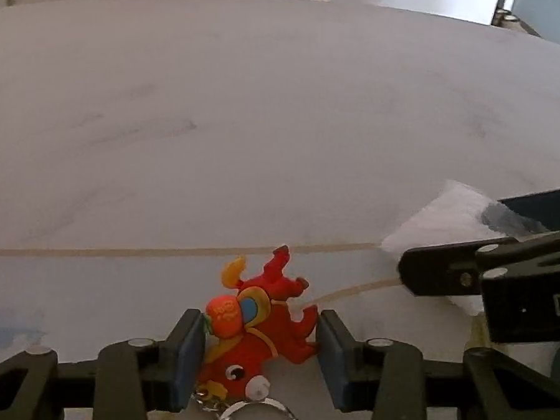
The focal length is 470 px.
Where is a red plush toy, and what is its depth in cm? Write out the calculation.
Position in the image: (252, 323)
Opposite edges: (253, 400), (268, 261)
Span in pixels = √((268 - 253)² + (400 - 261)²) = 140 px
Actual span ≈ 4.6 cm
Distance from the camera = focal length × actual span / span in pixels = 470 × 4.6 / 140 = 15.4 cm
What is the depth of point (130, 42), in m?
0.322
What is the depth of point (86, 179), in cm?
21.9
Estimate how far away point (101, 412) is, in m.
0.071
